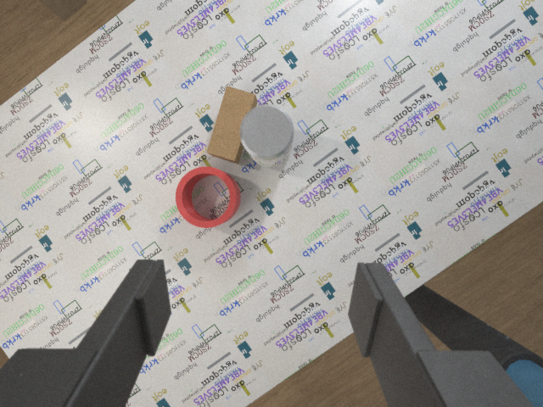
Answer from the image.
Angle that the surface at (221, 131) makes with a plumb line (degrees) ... 90
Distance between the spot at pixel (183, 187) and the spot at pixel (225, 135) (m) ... 0.11
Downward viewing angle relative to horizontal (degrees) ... 88
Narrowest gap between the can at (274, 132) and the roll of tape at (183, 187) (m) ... 0.05
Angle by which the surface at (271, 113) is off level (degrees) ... 0
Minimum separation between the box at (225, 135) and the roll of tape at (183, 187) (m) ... 0.02
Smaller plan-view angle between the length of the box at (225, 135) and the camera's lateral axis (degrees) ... 73
